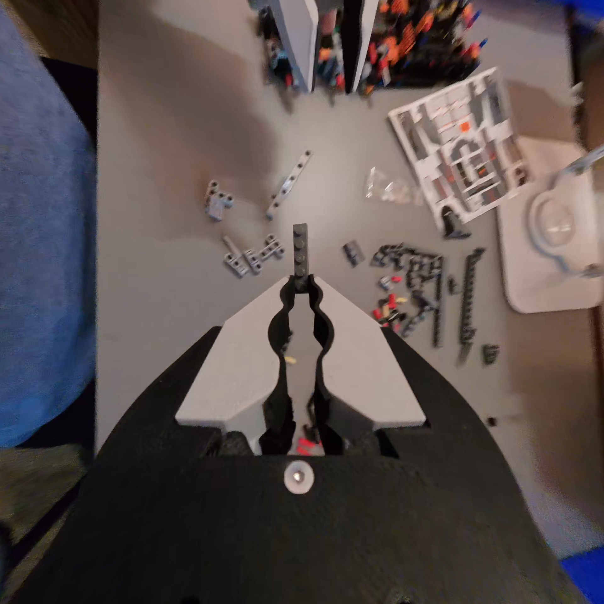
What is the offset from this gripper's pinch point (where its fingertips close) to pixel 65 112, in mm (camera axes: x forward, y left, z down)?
(51, 190, -137)

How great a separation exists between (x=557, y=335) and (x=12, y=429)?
590 mm

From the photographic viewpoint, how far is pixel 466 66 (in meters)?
0.29

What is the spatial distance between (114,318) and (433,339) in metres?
0.31

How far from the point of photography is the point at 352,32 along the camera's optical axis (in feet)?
0.44

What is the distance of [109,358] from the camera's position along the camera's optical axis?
8.21 inches

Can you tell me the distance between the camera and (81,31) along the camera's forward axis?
20.68 inches

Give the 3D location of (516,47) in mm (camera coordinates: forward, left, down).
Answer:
(341, -289, -342)

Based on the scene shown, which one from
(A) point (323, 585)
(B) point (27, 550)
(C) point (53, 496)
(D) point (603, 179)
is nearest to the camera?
(A) point (323, 585)

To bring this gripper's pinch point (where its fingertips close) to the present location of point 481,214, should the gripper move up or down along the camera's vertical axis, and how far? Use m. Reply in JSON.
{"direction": "up", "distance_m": 0.093}

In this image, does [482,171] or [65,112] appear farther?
[482,171]

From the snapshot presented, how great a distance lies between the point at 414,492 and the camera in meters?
0.05

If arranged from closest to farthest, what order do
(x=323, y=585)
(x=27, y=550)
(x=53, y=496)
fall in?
(x=323, y=585), (x=27, y=550), (x=53, y=496)

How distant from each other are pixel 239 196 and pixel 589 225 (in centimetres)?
46.7

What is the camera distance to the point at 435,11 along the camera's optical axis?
0.879 ft

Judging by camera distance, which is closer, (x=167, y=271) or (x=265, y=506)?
(x=265, y=506)

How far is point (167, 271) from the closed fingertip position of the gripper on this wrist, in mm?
138

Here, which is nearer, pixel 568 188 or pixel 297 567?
pixel 297 567

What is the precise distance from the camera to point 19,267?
0.17m

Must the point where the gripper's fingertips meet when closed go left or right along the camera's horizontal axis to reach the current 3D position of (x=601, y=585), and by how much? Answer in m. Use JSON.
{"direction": "right", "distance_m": 0.321}

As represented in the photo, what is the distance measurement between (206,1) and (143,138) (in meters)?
0.15

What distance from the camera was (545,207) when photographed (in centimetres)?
32.1

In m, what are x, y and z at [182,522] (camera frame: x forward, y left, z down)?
(0.043, 0.020, 0.038)

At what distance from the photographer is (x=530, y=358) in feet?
1.04

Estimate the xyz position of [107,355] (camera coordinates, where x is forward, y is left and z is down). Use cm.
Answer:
(20.8, 16.0, 4.4)

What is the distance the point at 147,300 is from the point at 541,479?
48.5 cm

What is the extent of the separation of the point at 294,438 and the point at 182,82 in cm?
34.8
